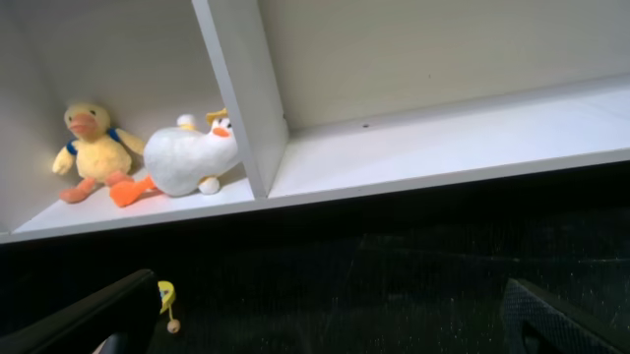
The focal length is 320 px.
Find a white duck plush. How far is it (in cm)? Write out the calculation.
Position in the image: (191, 156)
Opposite edges: (167, 128), (177, 195)
Span in pixels = √((177 - 167)² + (195 - 128)²) = 68 px
Physical span ≈ 7.5 cm
Distance = focal length × physical span / span in pixels = 320 × 7.5 / 68 = 35.3 cm
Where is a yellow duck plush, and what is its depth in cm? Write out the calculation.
Position in the image: (103, 158)
Opposite edges: (90, 193), (108, 114)
Span in pixels = √((108 - 90)² + (193 - 114)²) = 81 px
Physical span ≈ 11.2 cm
Distance = focal length × physical span / span in pixels = 320 × 11.2 / 81 = 44.2 cm
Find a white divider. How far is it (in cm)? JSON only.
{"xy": [230, 23], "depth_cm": 29.6}
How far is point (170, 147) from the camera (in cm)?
34.0
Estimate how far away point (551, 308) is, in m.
0.075
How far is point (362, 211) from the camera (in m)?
0.421
